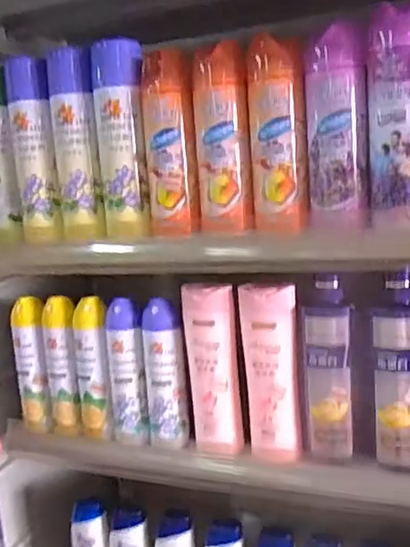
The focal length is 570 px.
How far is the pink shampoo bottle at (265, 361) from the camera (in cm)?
69.1
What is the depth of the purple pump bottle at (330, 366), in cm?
67.1
